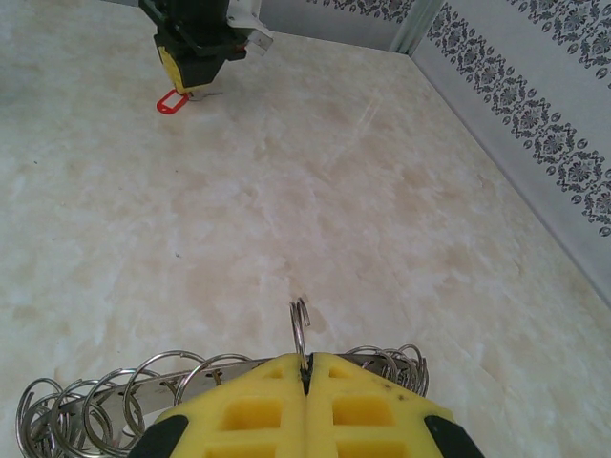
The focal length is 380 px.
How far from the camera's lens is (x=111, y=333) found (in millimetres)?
274

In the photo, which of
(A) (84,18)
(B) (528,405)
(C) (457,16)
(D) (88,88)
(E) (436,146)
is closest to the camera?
(B) (528,405)

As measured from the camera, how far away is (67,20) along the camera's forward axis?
474mm

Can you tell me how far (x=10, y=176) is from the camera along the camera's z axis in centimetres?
32.0

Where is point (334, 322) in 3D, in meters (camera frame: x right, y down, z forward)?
(0.026, 0.081, 0.344)

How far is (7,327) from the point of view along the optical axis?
25.4 centimetres

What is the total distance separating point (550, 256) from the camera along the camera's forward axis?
20.52 inches

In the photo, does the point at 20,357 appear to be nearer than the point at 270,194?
Yes

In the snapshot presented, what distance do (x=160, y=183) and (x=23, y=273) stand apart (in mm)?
139

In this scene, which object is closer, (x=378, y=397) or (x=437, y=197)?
(x=378, y=397)

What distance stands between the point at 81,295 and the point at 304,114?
363 mm

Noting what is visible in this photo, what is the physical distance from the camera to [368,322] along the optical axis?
35.5cm

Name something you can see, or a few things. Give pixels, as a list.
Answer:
- keyring (300, 329)

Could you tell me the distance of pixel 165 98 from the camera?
17.51 inches

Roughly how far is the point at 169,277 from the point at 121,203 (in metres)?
0.087

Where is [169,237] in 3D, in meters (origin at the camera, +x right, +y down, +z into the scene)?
(-0.123, 0.004, 0.338)

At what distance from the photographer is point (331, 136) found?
51.5 cm

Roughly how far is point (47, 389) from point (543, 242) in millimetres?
596
